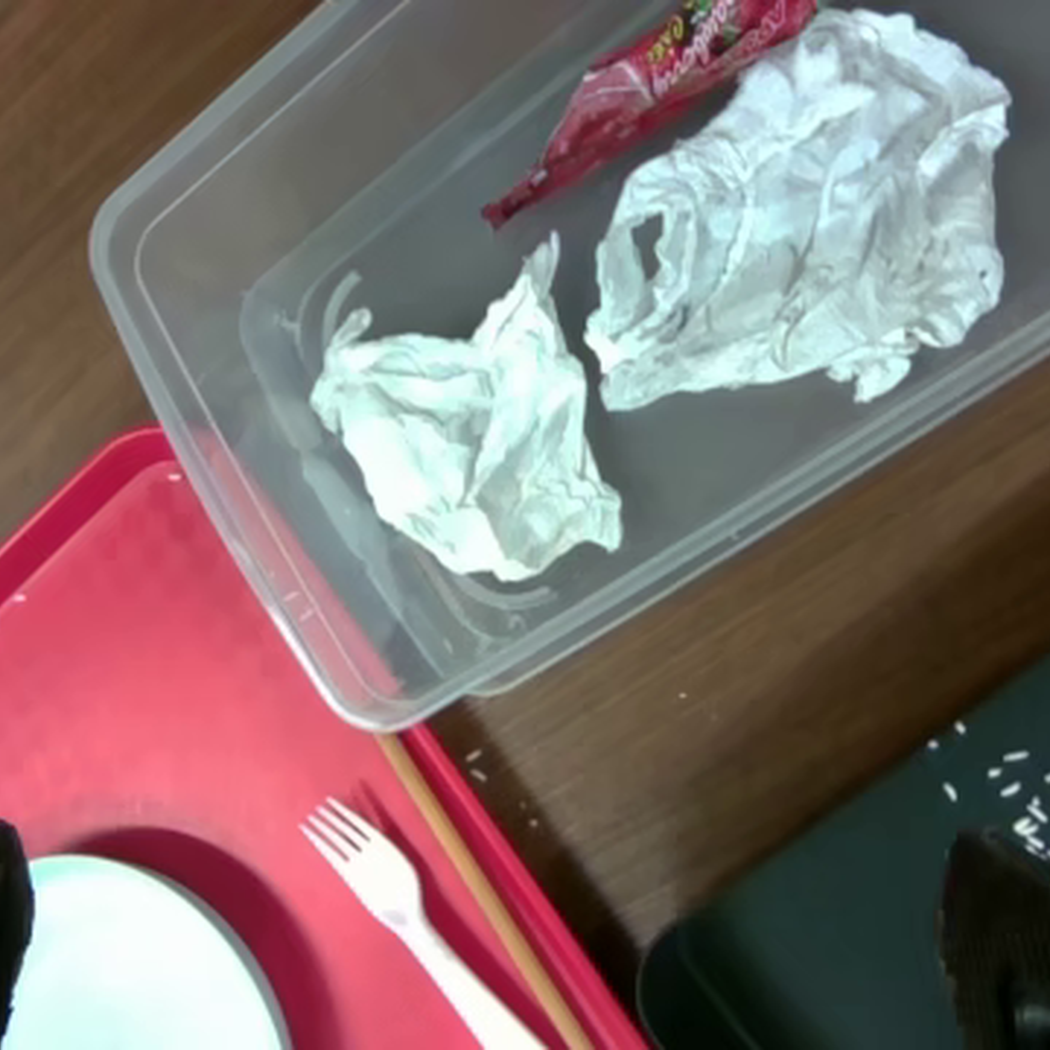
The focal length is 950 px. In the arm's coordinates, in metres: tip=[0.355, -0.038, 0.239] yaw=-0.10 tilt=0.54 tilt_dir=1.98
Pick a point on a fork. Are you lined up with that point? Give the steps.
Fork: pixel (363, 856)
Where the gripper would land: (683, 650)
Error right in the image: about -0.120 m
Error up in the image: about -0.082 m
Image right, in the arm's axes = (cos(yaw), sin(yaw)) = (cos(-0.10), sin(-0.10)) = (0.995, -0.100)
Image up, in the arm's axes = (-sin(yaw), cos(yaw)) = (0.100, 0.995)
Move = error right * image right + error up * image up = -0.120 * (0.995, -0.100) + (-0.082) * (0.100, 0.995) = (-0.128, -0.070) m
Target = tip + move = (0.355, -0.038) + (-0.128, -0.070) = (0.227, -0.108) m
Length of the move = sqrt((-0.128)^2 + (-0.070)^2) = 0.146 m
Lined up (within 0.02 m)? 0.146 >= 0.02, so no
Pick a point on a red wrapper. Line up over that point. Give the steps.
Red wrapper: pixel (643, 86)
Where the gripper would land: (683, 650)
Error right in the image: about -0.011 m
Error up in the image: about 0.191 m
Image right, in the arm's axes = (cos(yaw), sin(yaw)) = (cos(-0.10), sin(-0.10)) = (0.995, -0.100)
Image up, in the arm's axes = (-sin(yaw), cos(yaw)) = (0.100, 0.995)
Move = error right * image right + error up * image up = -0.011 * (0.995, -0.100) + 0.191 * (0.100, 0.995) = (0.008, 0.191) m
Target = tip + move = (0.355, -0.038) + (0.008, 0.191) = (0.363, 0.153) m
Length of the move = sqrt(0.008^2 + 0.191^2) = 0.191 m
Lined up before moving (within 0.02 m)? 0.191 >= 0.02, so no
